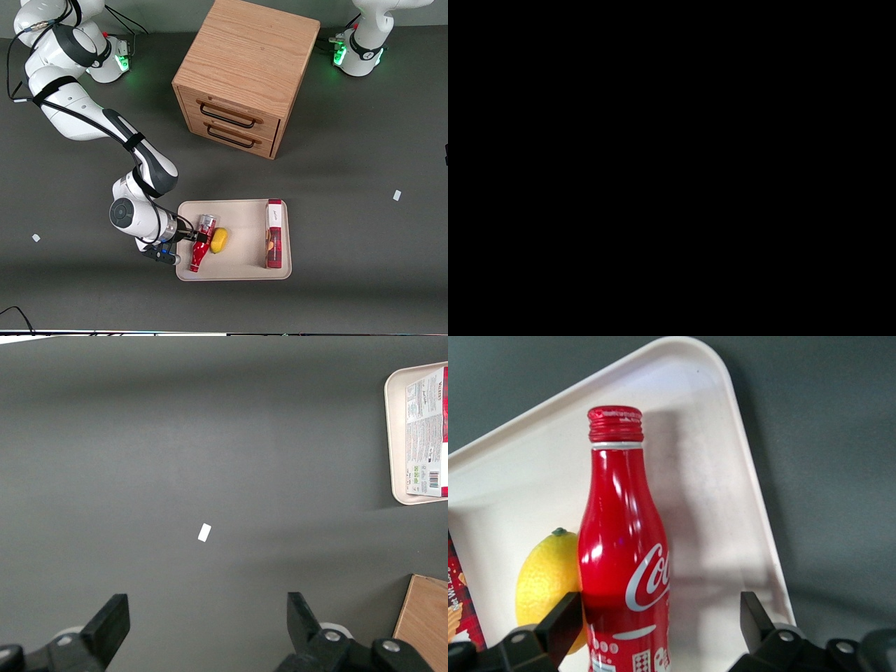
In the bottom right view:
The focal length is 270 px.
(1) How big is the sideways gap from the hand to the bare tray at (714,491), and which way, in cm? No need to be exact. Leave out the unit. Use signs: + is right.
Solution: 3
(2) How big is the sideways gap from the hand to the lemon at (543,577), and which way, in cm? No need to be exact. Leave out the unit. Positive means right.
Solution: -6
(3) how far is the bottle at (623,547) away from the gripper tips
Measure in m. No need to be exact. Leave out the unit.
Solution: 0.04
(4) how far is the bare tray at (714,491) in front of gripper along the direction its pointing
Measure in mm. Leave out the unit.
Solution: 14
